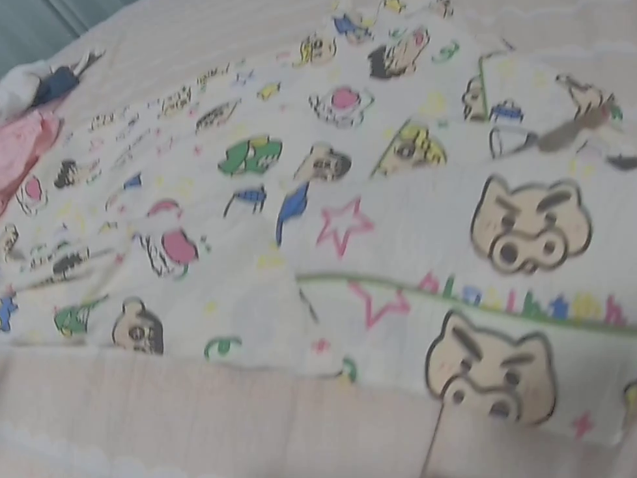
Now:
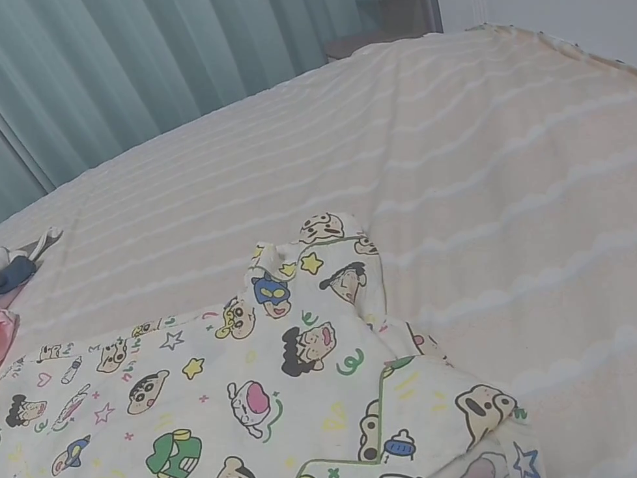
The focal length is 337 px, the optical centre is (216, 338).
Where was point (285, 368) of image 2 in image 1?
[373, 75]
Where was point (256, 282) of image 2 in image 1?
[336, 20]
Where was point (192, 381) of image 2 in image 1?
[268, 100]
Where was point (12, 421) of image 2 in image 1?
[60, 183]
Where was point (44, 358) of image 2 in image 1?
[96, 126]
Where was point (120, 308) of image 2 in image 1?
[181, 74]
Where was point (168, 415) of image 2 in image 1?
[242, 127]
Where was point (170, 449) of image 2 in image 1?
[245, 153]
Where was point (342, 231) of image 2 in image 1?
out of view
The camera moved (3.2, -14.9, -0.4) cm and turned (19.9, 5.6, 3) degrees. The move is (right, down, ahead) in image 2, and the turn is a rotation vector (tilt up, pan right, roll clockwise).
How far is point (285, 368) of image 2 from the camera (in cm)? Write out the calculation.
In image 1: (373, 75)
Lens distortion: too large to triangulate
Estimated depth: about 27.5 cm
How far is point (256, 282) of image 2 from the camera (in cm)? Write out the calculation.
In image 1: (336, 20)
Lens distortion: too large to triangulate
Estimated depth: about 32.8 cm
